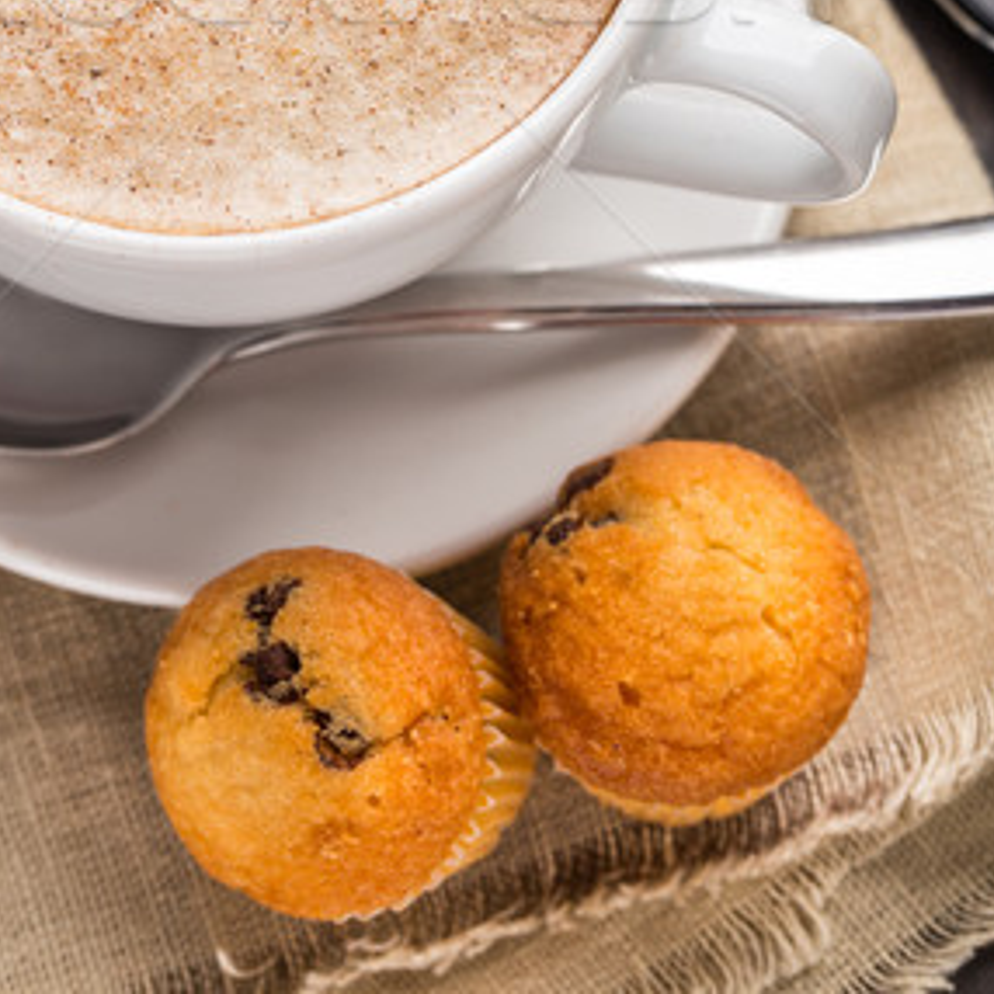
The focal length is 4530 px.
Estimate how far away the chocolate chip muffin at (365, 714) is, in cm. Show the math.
Endpoints: (145, 745), (534, 748)
Actual size: about 4.4 cm
Size in the image = sqrt((534 - 145)^2 + (748 - 745)^2) = 389 px
Depth = focal length * actual size / size in the image = 4530 * 4.4 / 389 = 51.2 cm
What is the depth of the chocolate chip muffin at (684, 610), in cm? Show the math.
Endpoints: (684, 441), (684, 826)
Actual size: about 4.4 cm
Size in the image = 826 - 441 = 385 px
Depth = focal length * actual size / size in the image = 4530 * 4.4 / 385 = 51.8 cm
